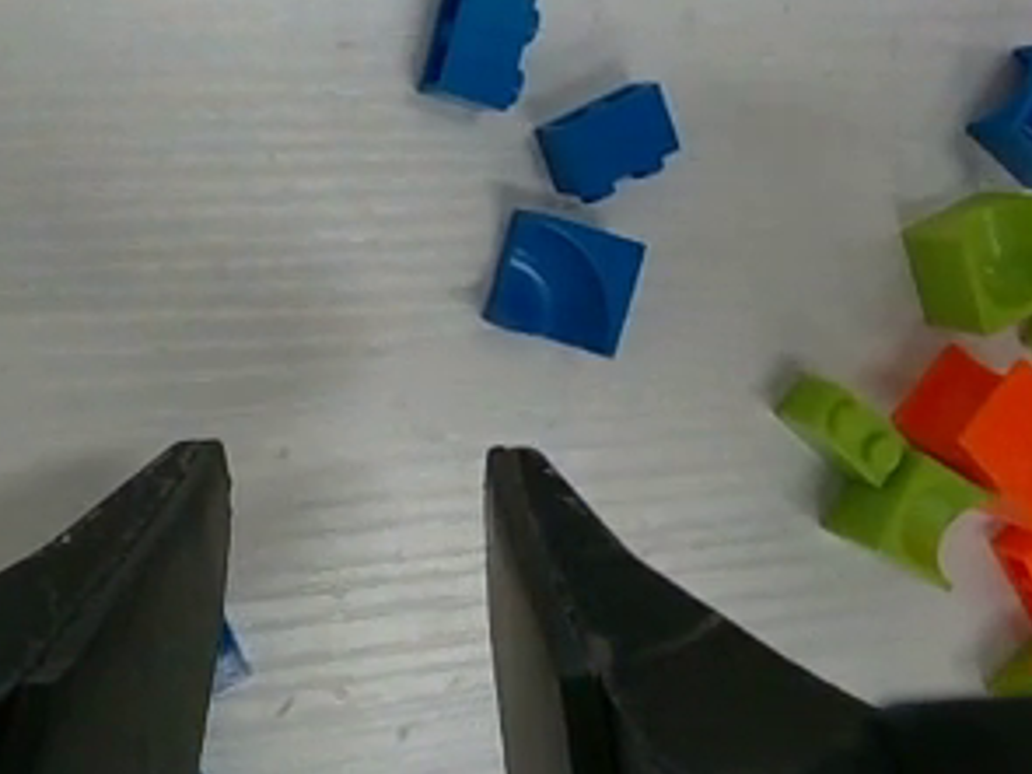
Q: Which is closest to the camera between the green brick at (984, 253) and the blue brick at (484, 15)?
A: the blue brick
